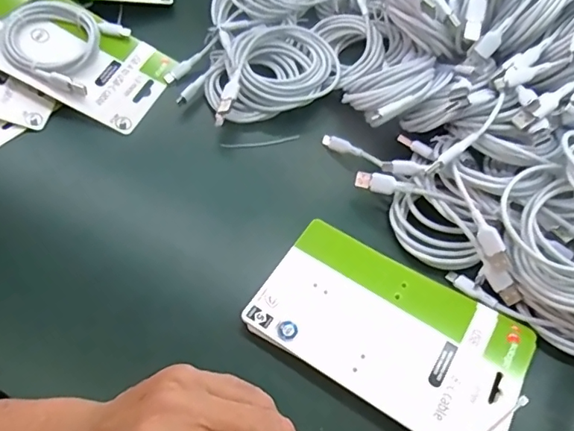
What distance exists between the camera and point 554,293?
34.6 centimetres

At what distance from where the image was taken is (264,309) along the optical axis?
357mm

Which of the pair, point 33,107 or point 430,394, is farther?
point 33,107

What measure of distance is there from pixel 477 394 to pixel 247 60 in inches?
12.68

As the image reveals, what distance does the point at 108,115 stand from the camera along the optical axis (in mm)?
450

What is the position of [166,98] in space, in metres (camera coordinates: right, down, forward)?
(-0.110, -0.108, 0.473)

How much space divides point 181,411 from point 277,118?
303 millimetres

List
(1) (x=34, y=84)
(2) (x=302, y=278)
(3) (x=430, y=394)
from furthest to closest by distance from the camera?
(1) (x=34, y=84)
(2) (x=302, y=278)
(3) (x=430, y=394)

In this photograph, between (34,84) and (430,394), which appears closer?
(430,394)

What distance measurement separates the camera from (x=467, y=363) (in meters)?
0.343

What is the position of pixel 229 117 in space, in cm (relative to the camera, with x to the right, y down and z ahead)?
(-4.9, -8.4, 44.3)

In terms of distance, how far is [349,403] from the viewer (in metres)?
0.340

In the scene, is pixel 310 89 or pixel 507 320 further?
pixel 310 89

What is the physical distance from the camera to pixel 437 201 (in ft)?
1.272

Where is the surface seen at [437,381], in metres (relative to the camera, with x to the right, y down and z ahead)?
(0.098, 0.108, 0.335)

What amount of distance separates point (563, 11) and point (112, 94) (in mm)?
369

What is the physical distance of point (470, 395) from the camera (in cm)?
33.3

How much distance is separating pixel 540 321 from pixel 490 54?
8.10 inches

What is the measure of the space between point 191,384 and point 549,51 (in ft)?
1.124

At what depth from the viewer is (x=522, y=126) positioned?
0.373m

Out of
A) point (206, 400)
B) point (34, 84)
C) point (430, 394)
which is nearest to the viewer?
point (206, 400)

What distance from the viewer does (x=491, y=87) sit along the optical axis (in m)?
0.393

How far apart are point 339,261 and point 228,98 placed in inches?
6.47
